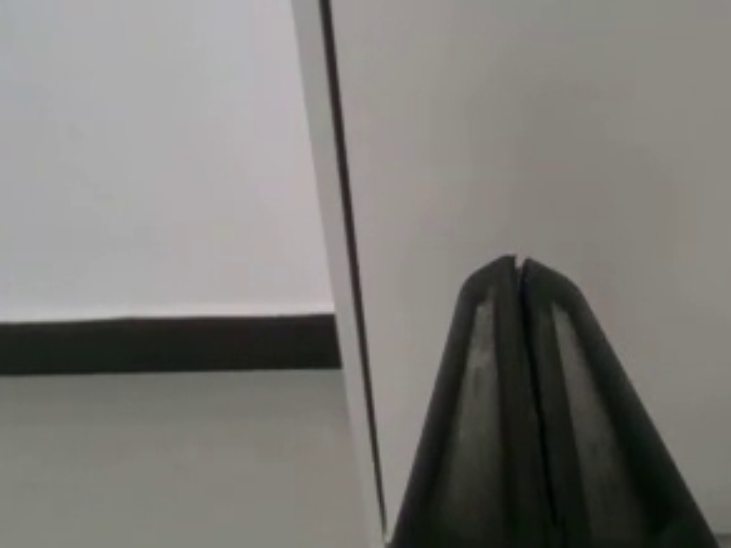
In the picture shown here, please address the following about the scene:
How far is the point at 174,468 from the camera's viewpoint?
2.236ft

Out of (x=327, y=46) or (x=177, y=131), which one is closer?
(x=327, y=46)

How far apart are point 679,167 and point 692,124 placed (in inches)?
0.69

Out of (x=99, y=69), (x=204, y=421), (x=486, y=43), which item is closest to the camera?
(x=486, y=43)

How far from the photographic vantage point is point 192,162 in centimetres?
61.0

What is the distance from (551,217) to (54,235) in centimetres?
47.1

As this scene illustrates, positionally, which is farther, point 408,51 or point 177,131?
point 177,131

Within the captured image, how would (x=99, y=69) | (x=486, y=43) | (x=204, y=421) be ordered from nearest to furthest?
(x=486, y=43) → (x=99, y=69) → (x=204, y=421)

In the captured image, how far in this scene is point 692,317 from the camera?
33.5cm

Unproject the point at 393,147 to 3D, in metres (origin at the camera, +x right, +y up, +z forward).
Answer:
(0.010, 0.043, 0.284)

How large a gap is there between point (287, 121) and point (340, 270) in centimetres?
28.5

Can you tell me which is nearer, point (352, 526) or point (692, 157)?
point (692, 157)

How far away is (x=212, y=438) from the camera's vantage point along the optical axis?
698 millimetres

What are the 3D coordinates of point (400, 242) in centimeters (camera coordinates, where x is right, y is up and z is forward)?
(1.3, 1.2, 31.3)

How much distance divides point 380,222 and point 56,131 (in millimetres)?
375

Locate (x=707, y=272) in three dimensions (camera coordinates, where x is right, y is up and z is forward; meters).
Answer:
(0.136, 0.001, 0.318)

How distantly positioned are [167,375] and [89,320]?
8.2 cm

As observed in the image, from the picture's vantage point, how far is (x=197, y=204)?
2.085 ft

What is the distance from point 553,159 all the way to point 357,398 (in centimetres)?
14.8

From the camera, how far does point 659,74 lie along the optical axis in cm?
26.2

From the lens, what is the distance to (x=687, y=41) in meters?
0.254

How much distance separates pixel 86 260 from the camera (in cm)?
67.7

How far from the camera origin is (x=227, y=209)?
2.086ft
